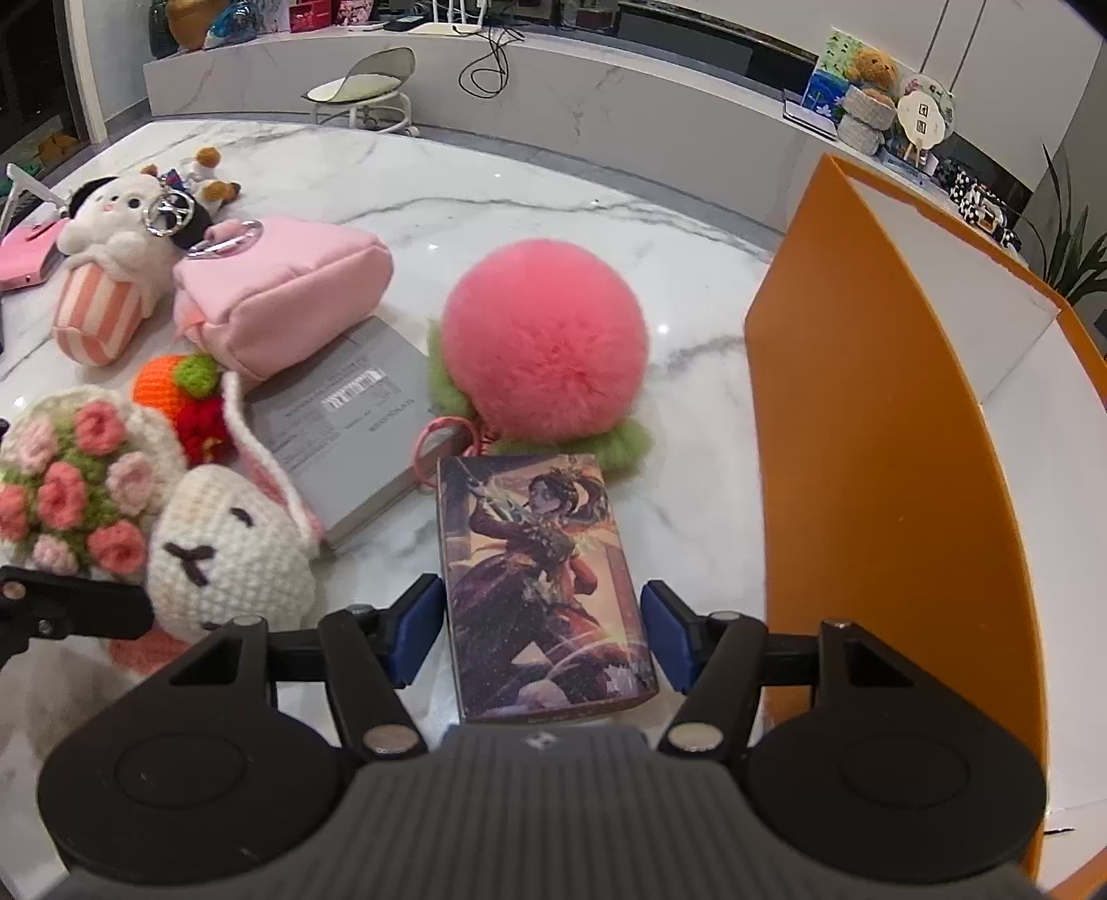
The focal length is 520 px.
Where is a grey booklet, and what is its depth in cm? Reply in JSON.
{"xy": [346, 430], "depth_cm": 19.1}
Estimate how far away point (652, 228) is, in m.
0.333
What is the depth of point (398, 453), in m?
0.187
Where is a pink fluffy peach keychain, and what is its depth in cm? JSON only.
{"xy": [547, 347], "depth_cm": 16.1}
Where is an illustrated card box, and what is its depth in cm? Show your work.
Location: (544, 589)
Opposite edges: (448, 596), (630, 576)
Span in the image = sqrt((630 - 448)^2 + (596 - 576)^2) = 183 px
Actual span: about 4.9 cm
Depth = focal length * actual span / span in the image = 520 * 4.9 / 183 = 13.9 cm
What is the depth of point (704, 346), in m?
0.268
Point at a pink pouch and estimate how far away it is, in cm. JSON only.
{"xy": [277, 291], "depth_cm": 17.4}
